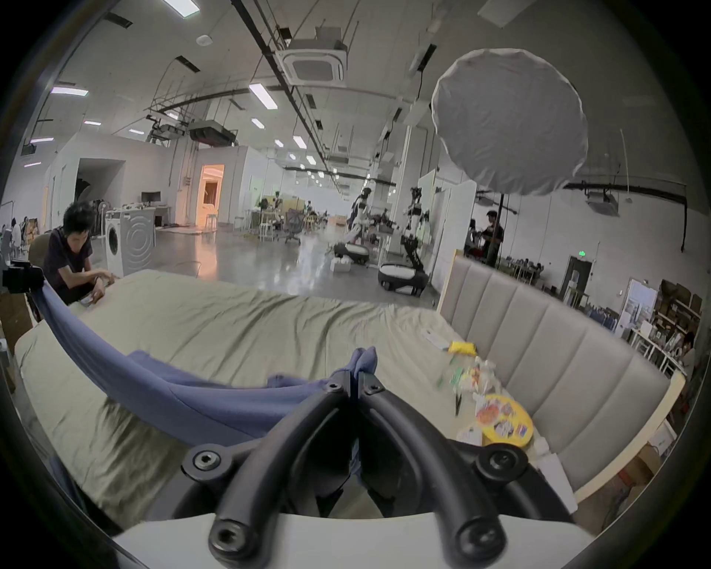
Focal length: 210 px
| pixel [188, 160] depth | 15.9 feet |
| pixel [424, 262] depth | 12.5 feet |
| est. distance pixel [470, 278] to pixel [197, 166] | 28.0 feet |
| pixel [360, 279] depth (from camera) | 10.9 feet |
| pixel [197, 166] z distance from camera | 17.2 feet |
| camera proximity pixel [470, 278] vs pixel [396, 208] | pixel [470, 278] |
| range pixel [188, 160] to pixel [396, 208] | 23.8 feet |
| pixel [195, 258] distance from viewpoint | 9.9 feet |
